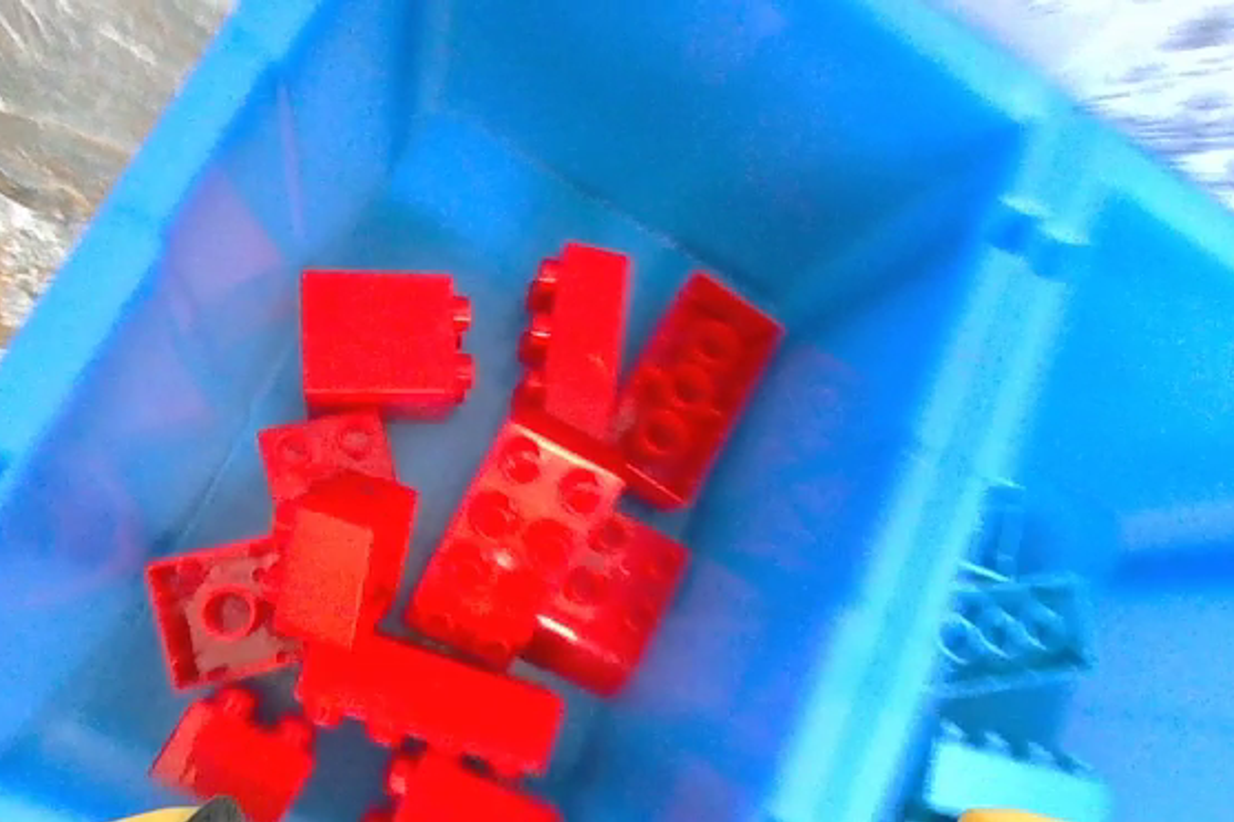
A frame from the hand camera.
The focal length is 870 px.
Is the red lego at 708,352 narrow enough to fit between the fingers when they open to 4.5 cm?
[A] No
[B] Yes
=> [B]
So in this shot, is the blue bin at 1013,303 right or left of the red lego at 708,352?
[A] right
[B] left
=> [A]
To reach the blue bin at 1013,303, which is stationary, would the red lego at 708,352 move closer to the camera or farther from the camera?
[A] farther
[B] closer
=> [B]
